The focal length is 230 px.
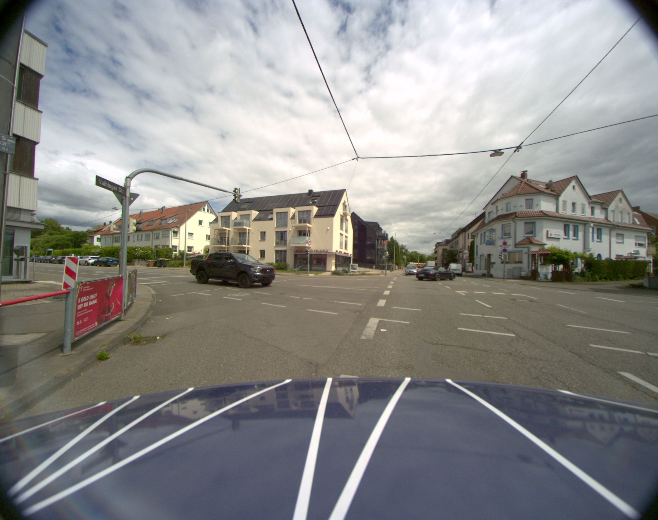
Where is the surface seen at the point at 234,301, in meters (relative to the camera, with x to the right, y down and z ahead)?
(-3.74, 1.49, 8.98)

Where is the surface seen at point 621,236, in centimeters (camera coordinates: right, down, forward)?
(3979, -363, 3157)

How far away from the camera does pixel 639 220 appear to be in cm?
3322

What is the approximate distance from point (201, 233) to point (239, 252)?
18901 mm

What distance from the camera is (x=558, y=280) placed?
23650mm

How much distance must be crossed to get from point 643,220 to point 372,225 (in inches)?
1560

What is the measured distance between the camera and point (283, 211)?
33.6 metres

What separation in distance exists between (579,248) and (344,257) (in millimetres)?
29514

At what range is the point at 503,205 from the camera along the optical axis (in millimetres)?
29502

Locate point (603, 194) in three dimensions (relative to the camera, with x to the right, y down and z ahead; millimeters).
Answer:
(38674, -9592, 32745)

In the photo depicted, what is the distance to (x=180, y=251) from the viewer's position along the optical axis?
4510cm

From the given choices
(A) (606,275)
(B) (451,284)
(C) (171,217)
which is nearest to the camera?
(B) (451,284)

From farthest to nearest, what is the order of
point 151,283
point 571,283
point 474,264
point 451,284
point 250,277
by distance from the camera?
point 474,264 → point 571,283 → point 451,284 → point 151,283 → point 250,277

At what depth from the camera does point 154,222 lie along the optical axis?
5140 cm

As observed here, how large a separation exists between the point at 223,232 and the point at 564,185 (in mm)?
47177

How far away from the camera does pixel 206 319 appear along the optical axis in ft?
20.9

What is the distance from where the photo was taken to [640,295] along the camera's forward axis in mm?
14692

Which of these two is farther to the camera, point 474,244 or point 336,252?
point 474,244

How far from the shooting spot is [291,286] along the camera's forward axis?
13685mm

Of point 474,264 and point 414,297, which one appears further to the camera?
point 474,264

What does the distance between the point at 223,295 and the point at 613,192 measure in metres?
50.0

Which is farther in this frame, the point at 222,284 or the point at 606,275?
the point at 606,275

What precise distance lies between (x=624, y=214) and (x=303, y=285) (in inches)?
1822
